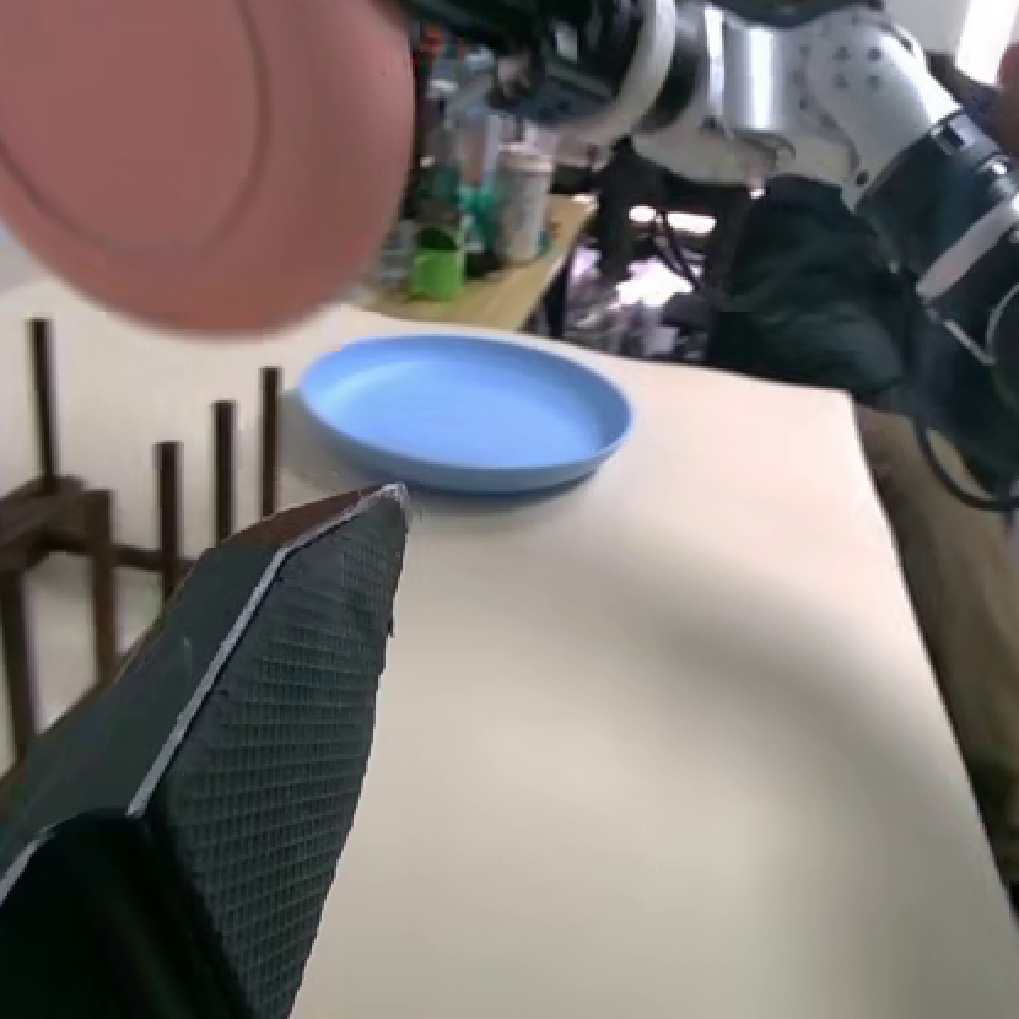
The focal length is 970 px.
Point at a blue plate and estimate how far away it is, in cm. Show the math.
Position in the image: (467, 416)
Edges: (313, 414), (632, 414)
Apparent span = 632 - 313 = 319 px
Physical span ≈ 18.7 cm
Depth = focal length · physical span / apparent span = 970 · 18.7 / 319 = 56.9 cm
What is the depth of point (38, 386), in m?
0.351
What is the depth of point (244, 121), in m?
0.312
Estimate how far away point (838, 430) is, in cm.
70.1
